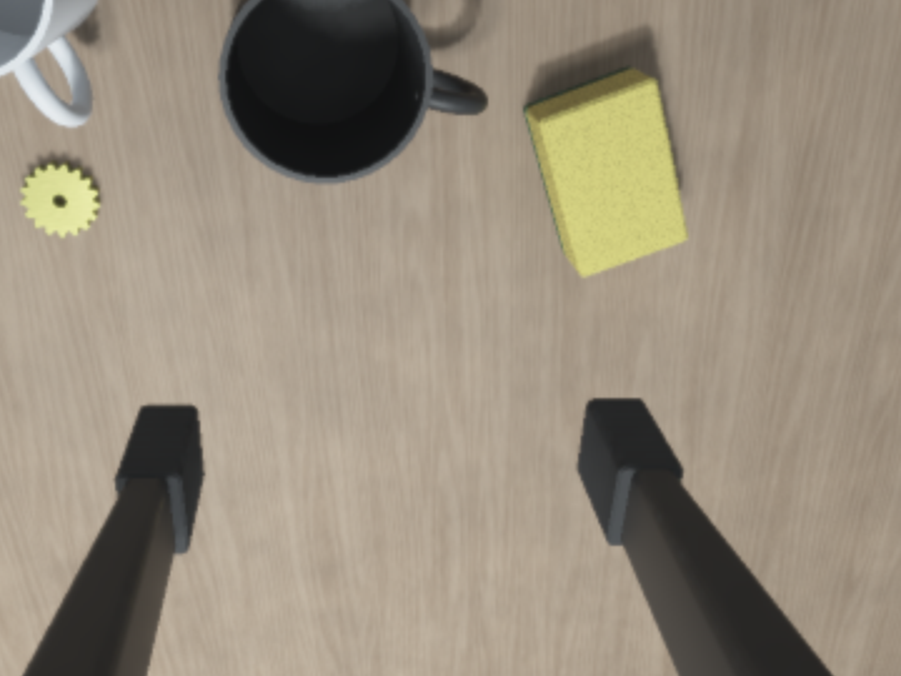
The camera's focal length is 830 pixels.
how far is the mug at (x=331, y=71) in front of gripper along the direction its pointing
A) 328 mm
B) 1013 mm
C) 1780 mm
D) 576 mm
A
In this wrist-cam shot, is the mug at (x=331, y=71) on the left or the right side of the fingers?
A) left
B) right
A
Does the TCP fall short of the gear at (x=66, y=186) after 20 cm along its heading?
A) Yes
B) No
A
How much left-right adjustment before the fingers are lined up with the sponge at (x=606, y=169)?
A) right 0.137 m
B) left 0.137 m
A
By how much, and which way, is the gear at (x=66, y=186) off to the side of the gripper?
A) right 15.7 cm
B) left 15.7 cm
B
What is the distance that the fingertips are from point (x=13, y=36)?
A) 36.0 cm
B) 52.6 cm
A
